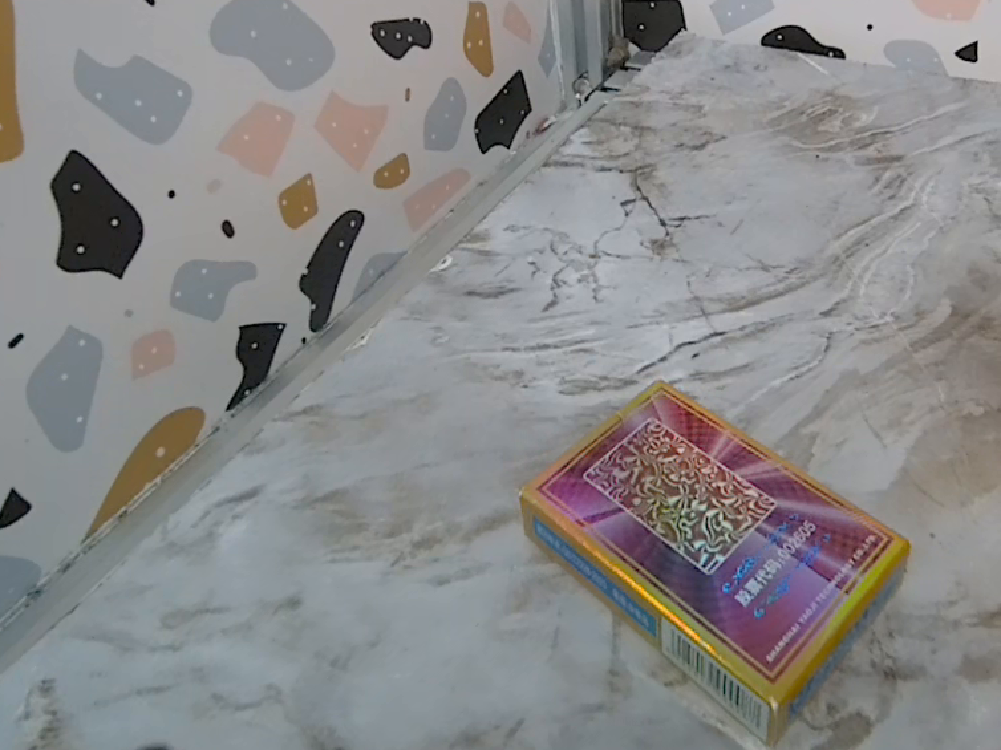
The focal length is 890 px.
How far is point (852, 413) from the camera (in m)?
0.294
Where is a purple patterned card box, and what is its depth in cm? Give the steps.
Pixel: (710, 556)
Endpoints: (581, 445), (842, 645)
Apparent size = √((842 - 581)² + (645 - 445)²) = 329 px
Physical size ≈ 8.8 cm
Distance = focal length × physical size / apparent size = 890 × 8.8 / 329 = 23.8 cm
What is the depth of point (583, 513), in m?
0.245
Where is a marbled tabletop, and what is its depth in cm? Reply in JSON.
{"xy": [611, 225], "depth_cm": 39.2}
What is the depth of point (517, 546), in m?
0.262
